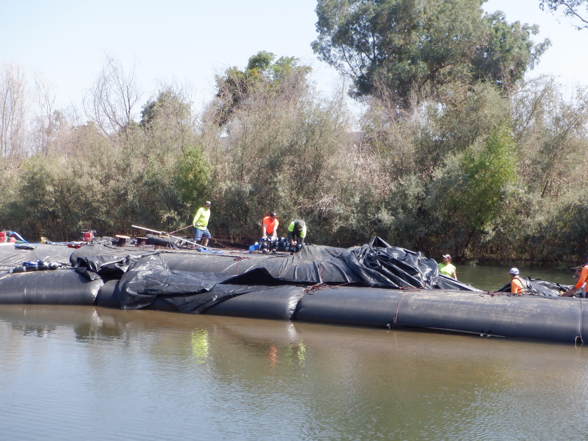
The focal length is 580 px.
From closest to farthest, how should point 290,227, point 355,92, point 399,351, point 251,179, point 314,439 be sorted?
1. point 314,439
2. point 399,351
3. point 290,227
4. point 251,179
5. point 355,92

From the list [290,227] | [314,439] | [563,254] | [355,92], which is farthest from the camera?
[355,92]

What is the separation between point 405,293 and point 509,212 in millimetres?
13127

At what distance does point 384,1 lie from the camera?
3284cm

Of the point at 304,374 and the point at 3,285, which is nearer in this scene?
the point at 304,374

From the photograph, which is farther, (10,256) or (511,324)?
(10,256)

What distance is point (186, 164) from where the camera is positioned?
26323 millimetres

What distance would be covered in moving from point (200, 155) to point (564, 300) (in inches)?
762

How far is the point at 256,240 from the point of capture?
2384 centimetres

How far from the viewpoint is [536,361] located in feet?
27.2

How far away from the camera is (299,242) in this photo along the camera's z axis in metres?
14.9

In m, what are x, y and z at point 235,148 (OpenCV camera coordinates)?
(-2.64, -3.29, 26.49)

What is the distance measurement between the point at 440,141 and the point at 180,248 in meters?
13.1

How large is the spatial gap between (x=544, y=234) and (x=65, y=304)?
55.7ft

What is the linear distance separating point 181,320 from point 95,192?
1932cm

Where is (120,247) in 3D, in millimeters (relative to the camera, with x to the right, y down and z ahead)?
(-4532, 696, 15251)

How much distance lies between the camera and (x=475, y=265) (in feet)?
72.8

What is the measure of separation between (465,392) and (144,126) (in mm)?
33558

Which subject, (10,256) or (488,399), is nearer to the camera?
(488,399)

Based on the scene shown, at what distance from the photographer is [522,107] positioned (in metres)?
23.7

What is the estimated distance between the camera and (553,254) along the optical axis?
2192cm

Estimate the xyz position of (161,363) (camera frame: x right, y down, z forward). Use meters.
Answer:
(-1.84, 1.99, 8.03)

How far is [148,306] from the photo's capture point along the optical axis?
39.7 ft
